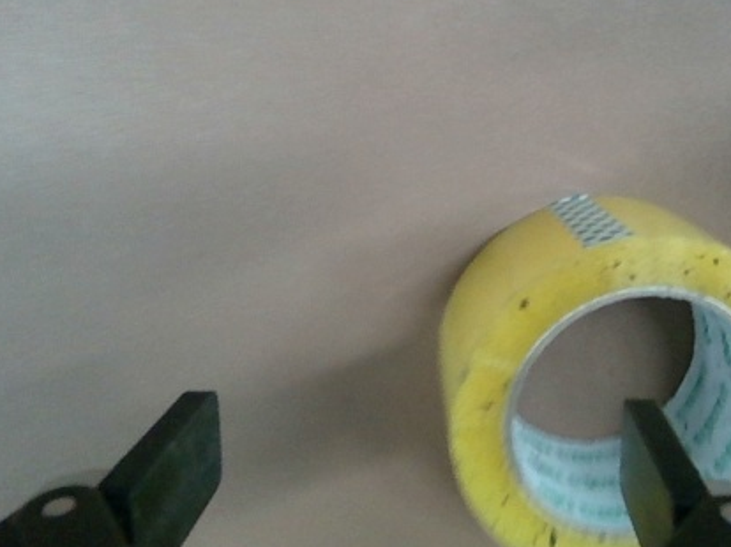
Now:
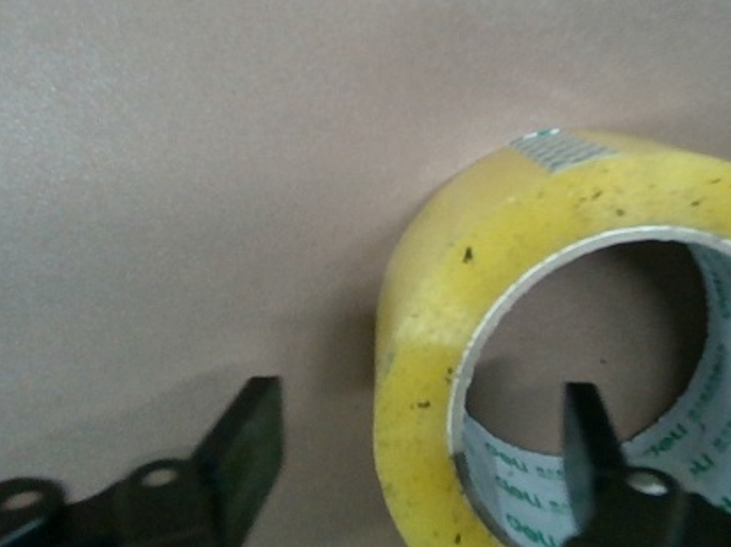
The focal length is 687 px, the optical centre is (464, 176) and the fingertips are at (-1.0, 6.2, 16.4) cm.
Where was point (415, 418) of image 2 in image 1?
[479, 416]
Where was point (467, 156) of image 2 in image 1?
[514, 213]
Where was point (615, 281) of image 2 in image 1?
[625, 317]
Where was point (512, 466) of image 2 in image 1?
[539, 449]
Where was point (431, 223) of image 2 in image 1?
[490, 270]
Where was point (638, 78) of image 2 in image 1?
[649, 157]
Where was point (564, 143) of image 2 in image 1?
[592, 215]
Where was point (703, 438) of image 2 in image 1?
[686, 433]
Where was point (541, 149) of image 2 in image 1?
[574, 219]
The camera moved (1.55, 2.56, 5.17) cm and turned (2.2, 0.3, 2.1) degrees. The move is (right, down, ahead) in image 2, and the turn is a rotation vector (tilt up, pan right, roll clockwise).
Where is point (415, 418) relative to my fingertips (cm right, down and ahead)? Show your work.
Match in image 1: (479, 416)
Lens distortion: small
Without the rotation = (479, 416) rotated by (-2.2, -0.3, -2.1) degrees = (485, 445)
Disparity in x = 485 - 415 = 70 px
Pixels from centre = 485 - 464 = 21 px
Depth = (focal length * move right - pixels from centre * move ahead) / disparity = (687 * 1.55 - 21 * 5.17) / 70 = (1064.85 - 108.57) / 70 = 956.28 / 70 = 13.7 cm
Right of the camera = (x - centre x) * depth / focal length = (415 - 464) * 13.7 / 687 = -1.0 cm
Down from the camera = (y - centre y) * depth / focal length = (418 - 176) * 13.7 / 687 = 4.8 cm
Offset = (right, down, depth) - fingertips = (-1.0, 4.8, 13.7) - (-1.0, 6.2, 16.4) = (0.0, -1.4, -2.7) cm
Is that point where the fingertips would close? maybe
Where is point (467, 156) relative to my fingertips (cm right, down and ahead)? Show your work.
Match in image 1: (514, 213)
Lens distortion: small
Without the rotation = (514, 213) rotated by (-2.2, -0.3, -2.1) degrees = (512, 238)
Disparity in y = 238 - 156 = 82 px
Pixels from centre = 238 - 176 = 62 px
Depth = (focal length * move down - pixels from centre * move ahead) / disparity = (687 * 2.56 - 62 * 5.17) / 82 = (1758.72 - 320.54) / 82 = 1438.18 / 82 = 17.5 cm
Right of the camera = (x - centre x) * depth / focal length = (467 - 464) * 17.5 / 687 = 0.1 cm
Down from the camera = (y - centre y) * depth / focal length = (156 - 176) * 17.5 / 687 = -0.5 cm
Offset = (right, down, depth) - fingertips = (0.1, -0.5, 17.5) - (-1.0, 6.2, 16.4) = (1.1, -6.7, 1.1) cm
Is that point where the fingertips would close? no
